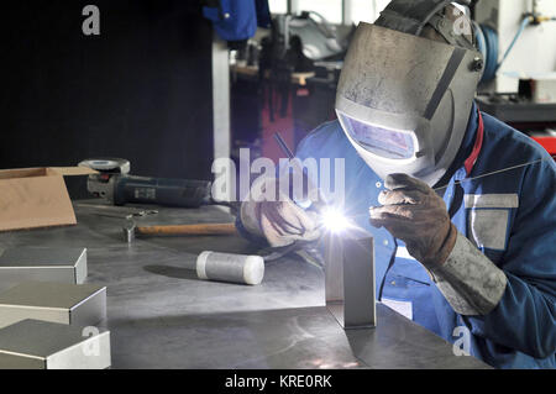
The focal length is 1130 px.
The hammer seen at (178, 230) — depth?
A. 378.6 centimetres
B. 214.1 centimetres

B

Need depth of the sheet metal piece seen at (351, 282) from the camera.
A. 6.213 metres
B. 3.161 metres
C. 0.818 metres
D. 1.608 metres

D

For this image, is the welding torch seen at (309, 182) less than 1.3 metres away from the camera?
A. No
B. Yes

A

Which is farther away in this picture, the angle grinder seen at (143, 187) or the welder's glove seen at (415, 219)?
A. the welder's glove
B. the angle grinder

B

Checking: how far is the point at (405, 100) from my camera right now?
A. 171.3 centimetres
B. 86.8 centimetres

A

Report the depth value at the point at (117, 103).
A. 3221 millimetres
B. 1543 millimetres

A

